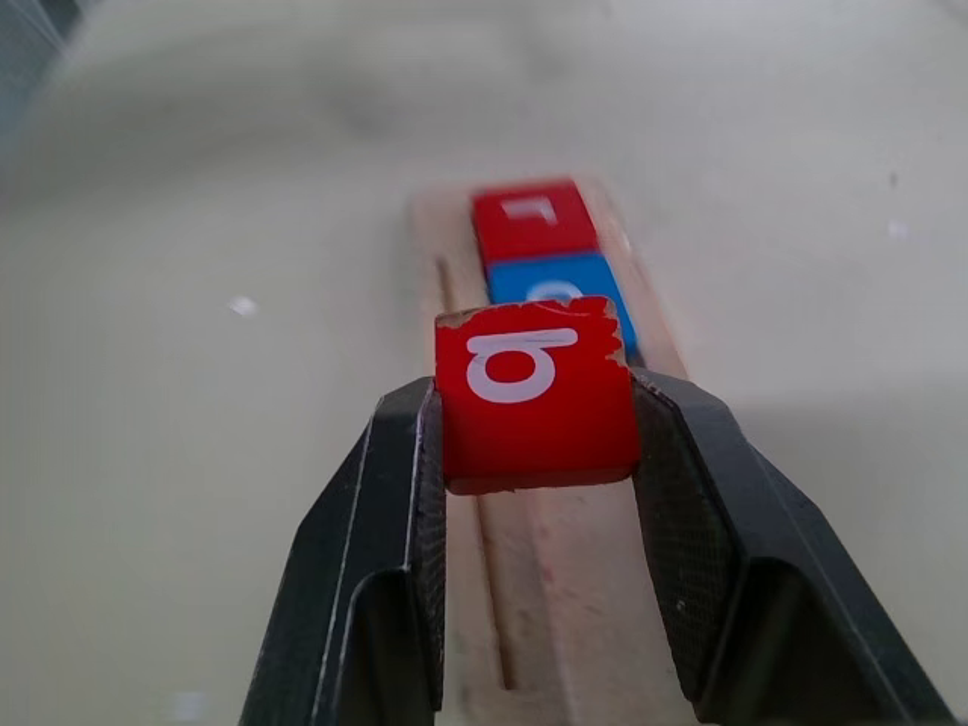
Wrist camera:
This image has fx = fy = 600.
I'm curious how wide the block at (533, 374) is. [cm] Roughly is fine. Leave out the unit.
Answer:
3
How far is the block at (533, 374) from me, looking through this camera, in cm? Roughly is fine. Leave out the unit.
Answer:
9
